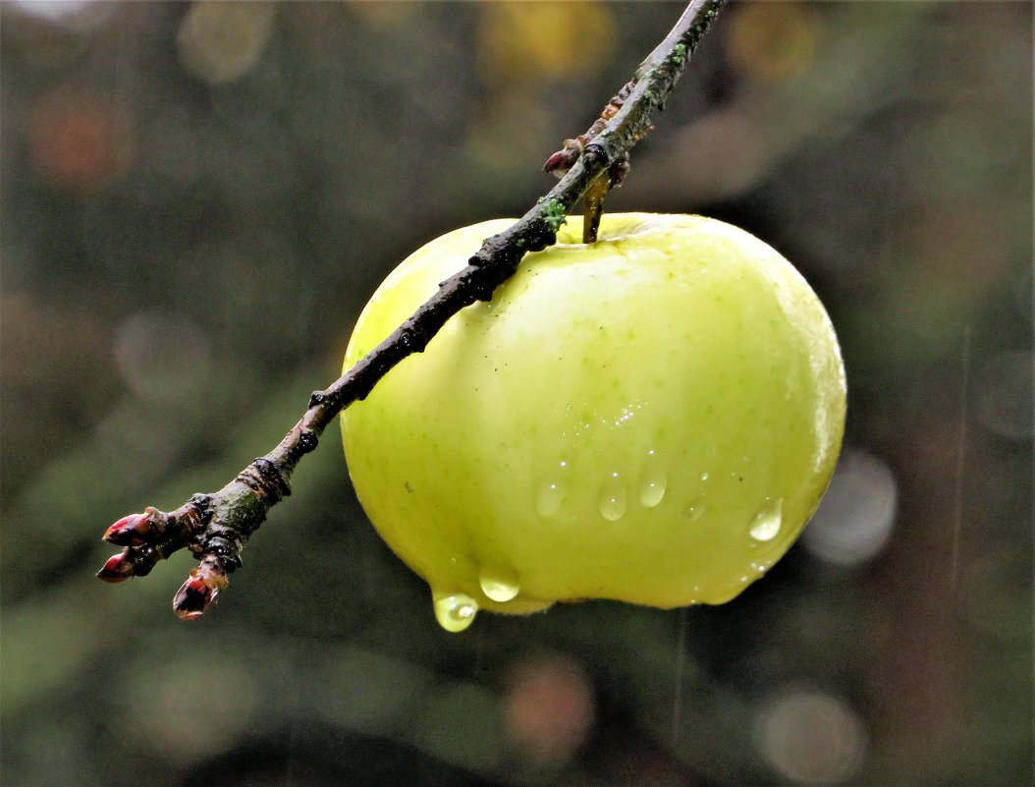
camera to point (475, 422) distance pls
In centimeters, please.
~19 cm
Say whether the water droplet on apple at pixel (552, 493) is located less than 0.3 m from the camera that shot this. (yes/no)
yes
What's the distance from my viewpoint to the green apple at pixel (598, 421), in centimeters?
~19 cm
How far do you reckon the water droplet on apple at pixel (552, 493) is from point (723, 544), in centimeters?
~3 cm
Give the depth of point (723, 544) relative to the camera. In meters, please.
~0.20 m
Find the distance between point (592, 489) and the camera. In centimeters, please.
~19 cm
